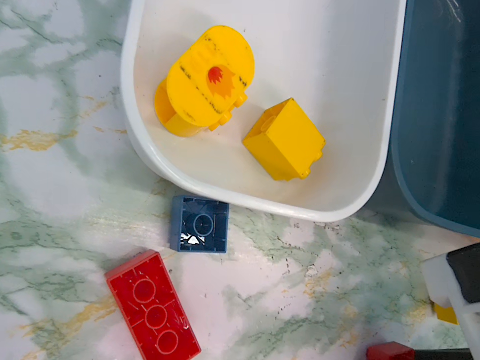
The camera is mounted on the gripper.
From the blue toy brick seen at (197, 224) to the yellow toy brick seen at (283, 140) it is 0.07 meters.
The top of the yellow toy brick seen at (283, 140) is 0.03 meters above the table.
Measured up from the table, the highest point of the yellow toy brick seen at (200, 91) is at 0.04 meters.
